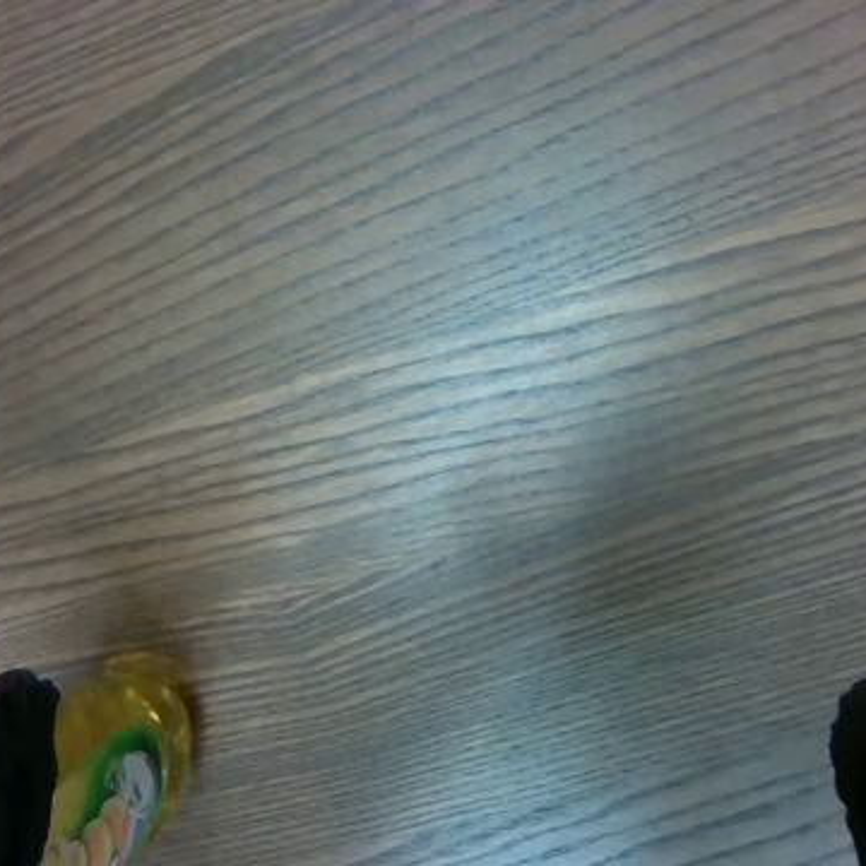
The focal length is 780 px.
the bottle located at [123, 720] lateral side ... Left.
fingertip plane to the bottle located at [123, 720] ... 113 millimetres.
